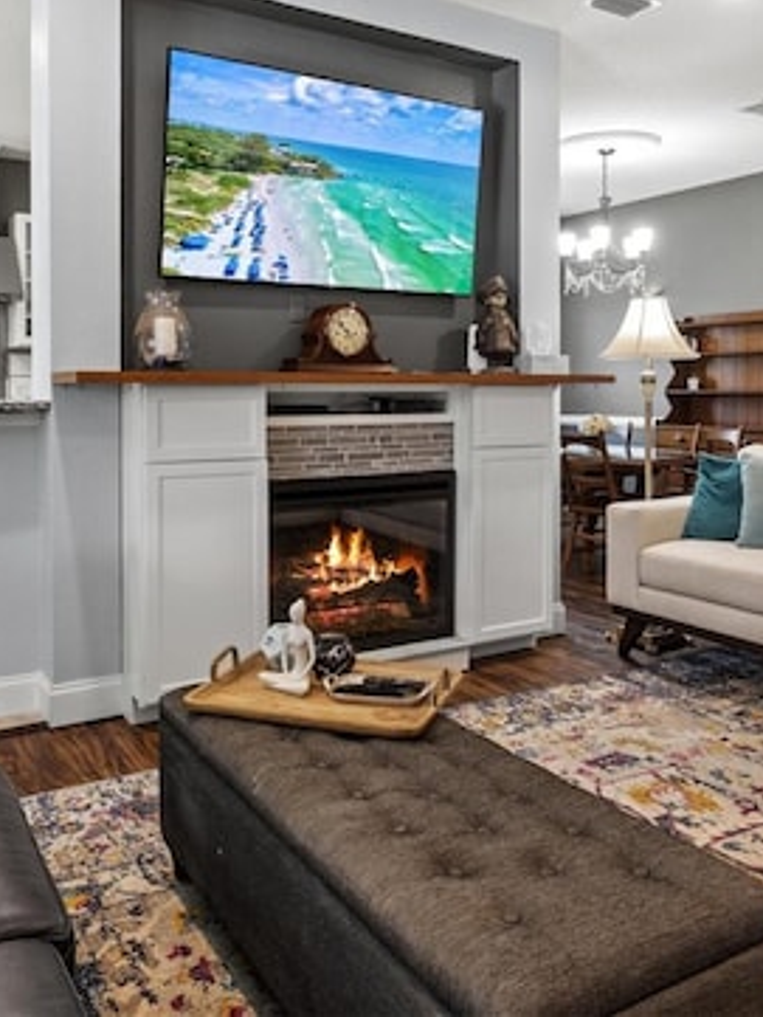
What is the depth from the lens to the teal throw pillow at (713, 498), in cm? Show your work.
Opposite edges: (721, 454), (708, 541)
True size parallel to the image plane ≈ 36.3 cm
Apparent size = √((721 − 708)² + (541 − 454)²) = 88 px
Focal length ≈ 950 px
Depth = focal length × true size / apparent size = 950 × 36.3 / 88 = 391.9 cm
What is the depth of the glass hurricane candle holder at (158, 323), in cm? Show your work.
Opposite edges: (161, 288), (161, 368)
True size parallel to the image plane ≈ 27.7 cm
Apparent size = 368 − 288 = 80 px
Depth = focal length × true size / apparent size = 950 × 27.7 / 80 = 328.9 cm
